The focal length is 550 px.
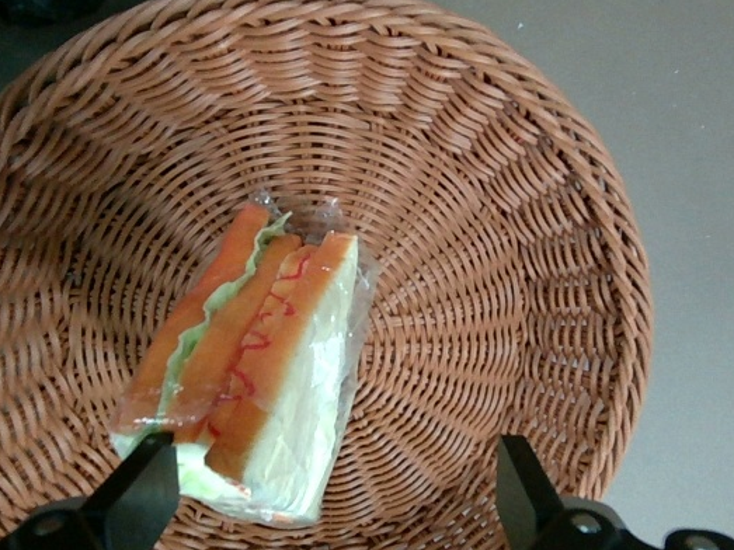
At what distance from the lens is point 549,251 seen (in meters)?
0.25

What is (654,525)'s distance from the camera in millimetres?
329

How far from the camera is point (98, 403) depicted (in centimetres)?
24.9

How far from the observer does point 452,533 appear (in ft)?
0.89

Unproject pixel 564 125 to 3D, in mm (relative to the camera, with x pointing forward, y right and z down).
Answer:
(212, 78, -59)

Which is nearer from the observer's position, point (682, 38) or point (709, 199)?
point (682, 38)

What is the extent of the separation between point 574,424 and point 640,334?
0.05 meters

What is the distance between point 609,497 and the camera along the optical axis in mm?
319

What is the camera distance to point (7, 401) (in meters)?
0.22

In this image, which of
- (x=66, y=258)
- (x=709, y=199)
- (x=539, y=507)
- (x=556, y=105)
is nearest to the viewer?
(x=539, y=507)

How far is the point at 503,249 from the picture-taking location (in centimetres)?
26.2

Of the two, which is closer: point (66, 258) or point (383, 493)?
point (66, 258)

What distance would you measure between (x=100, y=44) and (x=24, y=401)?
0.483 ft

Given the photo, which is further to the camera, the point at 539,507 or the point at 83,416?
the point at 83,416

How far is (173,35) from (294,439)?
0.14m

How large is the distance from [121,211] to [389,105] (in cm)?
12.5

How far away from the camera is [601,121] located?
0.27m

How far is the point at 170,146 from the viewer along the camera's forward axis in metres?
0.23

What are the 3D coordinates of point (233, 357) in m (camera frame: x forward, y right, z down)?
(0.165, -0.040, 0.025)

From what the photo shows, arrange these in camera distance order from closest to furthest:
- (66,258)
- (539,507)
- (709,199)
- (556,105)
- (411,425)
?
1. (539,507)
2. (556,105)
3. (66,258)
4. (411,425)
5. (709,199)

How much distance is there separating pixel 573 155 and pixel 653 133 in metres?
0.10

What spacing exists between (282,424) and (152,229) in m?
0.12

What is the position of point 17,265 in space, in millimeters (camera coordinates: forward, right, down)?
(215, -136, -4)
